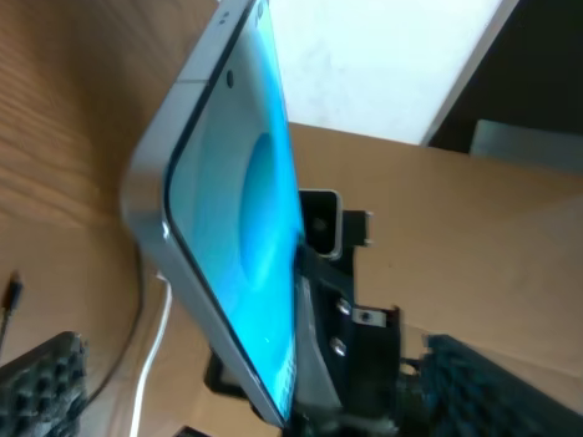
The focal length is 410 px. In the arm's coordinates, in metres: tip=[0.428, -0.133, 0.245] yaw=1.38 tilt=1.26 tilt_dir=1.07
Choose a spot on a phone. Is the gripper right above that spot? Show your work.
Phone: at (212, 211)
Going straight down, the gripper lands at: (244, 355)
Offset right in the picture ≈ 0.003 m
Offset up in the picture ≈ 0.042 m
Picture right, in the arm's axes = (cos(yaw), sin(yaw)) = (cos(1.38), sin(1.38)) = (0.190, 0.982)
Picture up, in the arm's axes = (-sin(yaw), cos(yaw)) = (-0.982, 0.190)
Move = offset right * picture right + offset up * picture up = 0.003 * (0.190, 0.982) + 0.042 * (-0.982, 0.190) = (-0.041, 0.011) m
New position = tip + move = (0.428, -0.133) + (-0.041, 0.011) = (0.387, -0.122) m
Length of the move = sqrt((-0.041)^2 + 0.011^2) = 0.042 m
Lined up (within 0.02 m)? 0.042 >= 0.02, so no
